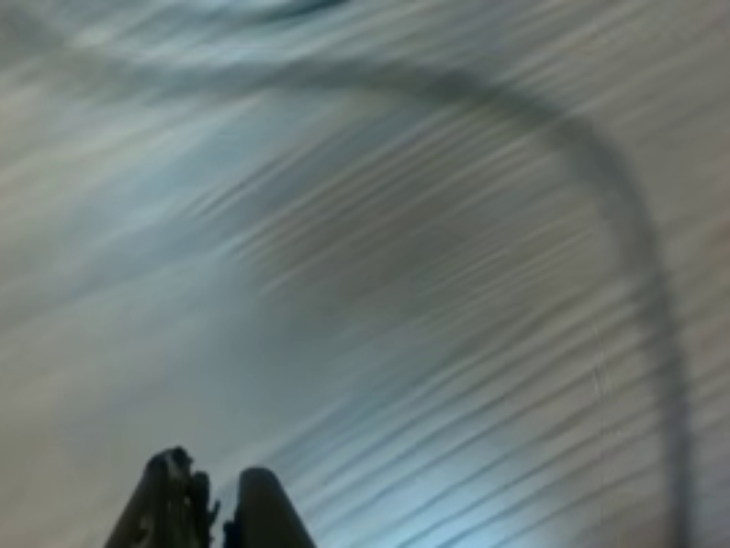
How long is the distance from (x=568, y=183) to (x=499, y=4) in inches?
2.73

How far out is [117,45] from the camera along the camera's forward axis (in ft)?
1.01

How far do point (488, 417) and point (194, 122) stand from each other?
154 mm

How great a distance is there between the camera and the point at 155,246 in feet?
1.06

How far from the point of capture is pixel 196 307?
32.9cm

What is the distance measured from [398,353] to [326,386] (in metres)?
0.03

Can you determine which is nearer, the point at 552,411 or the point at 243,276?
the point at 243,276

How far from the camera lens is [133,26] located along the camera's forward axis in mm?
309

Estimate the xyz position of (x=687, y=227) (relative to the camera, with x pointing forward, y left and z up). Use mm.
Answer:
(343, -115, 18)

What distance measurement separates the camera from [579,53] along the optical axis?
1.078 feet

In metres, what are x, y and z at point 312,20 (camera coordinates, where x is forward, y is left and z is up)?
(0.316, 0.019, 0.091)

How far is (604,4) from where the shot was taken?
32.7 cm

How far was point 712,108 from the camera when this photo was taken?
0.34m

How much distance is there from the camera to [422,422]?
34.5 cm

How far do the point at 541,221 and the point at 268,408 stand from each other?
121 millimetres

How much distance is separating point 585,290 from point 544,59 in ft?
0.28

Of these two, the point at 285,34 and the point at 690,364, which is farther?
the point at 690,364

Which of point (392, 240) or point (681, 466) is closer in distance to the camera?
point (392, 240)

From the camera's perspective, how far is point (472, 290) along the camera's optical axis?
1.112 ft

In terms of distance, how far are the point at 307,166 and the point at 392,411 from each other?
9.6 cm

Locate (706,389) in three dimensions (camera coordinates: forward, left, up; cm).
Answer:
(35.4, -12.3, -4.1)
